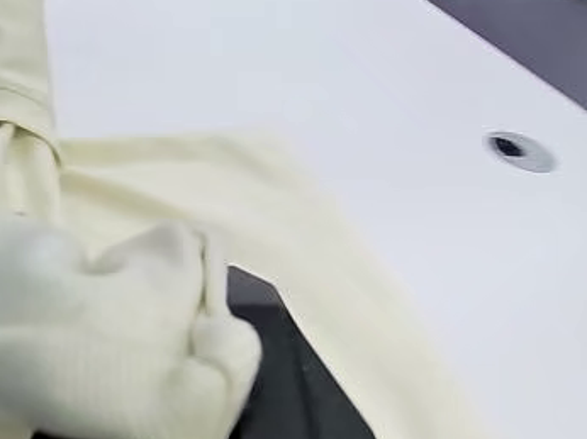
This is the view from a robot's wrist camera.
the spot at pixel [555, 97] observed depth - 20 inches
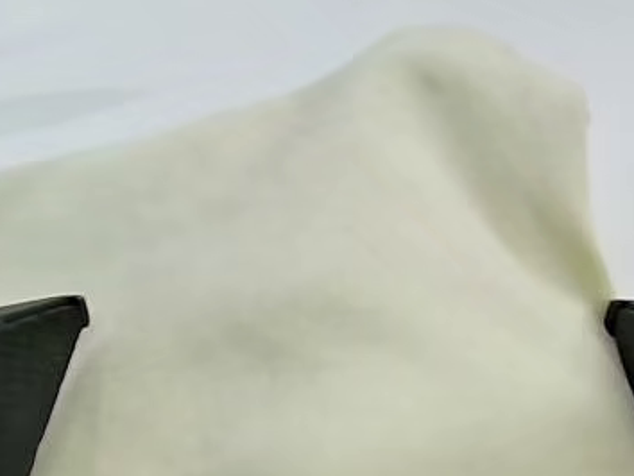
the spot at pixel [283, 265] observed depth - 4 inches
